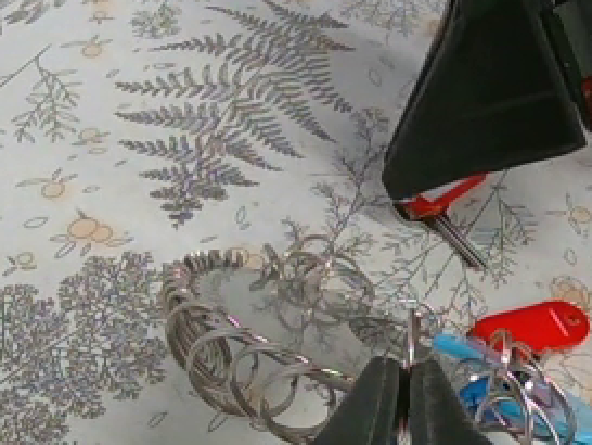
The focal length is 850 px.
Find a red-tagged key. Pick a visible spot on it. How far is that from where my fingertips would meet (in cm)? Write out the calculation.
Where the fingertips would meet: at (400, 375), depth ≈ 14.9 cm
Red-tagged key: at (554, 324), depth ≈ 32.4 cm
Forward = object depth - fingertip depth = 32.4 - 14.9 = 17.5 cm
Right of the fingertips ≈ 5.5 cm
Down from the fingertips ≈ 0.3 cm
Straight-line distance = √(forward² + right² + down²) = √(17.5² + 5.5² + 0.3²) = 18.3 cm
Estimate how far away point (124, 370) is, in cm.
28.9
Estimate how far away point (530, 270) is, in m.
0.35
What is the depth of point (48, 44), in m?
0.39
